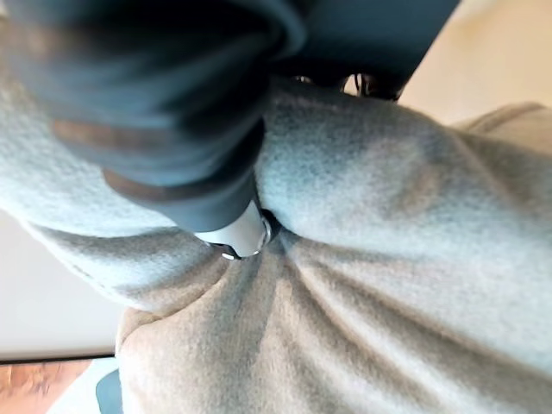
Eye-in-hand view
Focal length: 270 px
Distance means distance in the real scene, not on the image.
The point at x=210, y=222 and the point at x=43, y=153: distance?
Approximately 0.043 meters
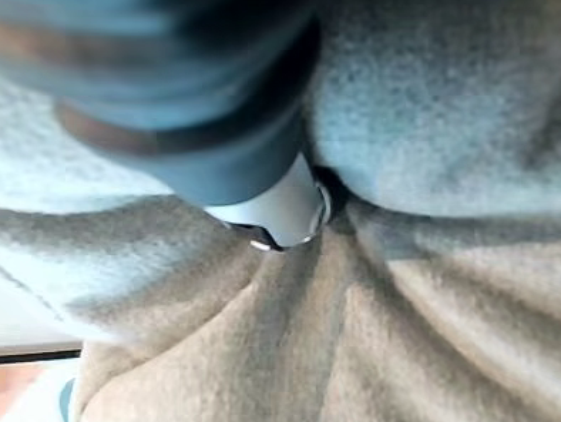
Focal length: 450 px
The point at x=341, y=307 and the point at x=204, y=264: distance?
Approximately 0.035 meters
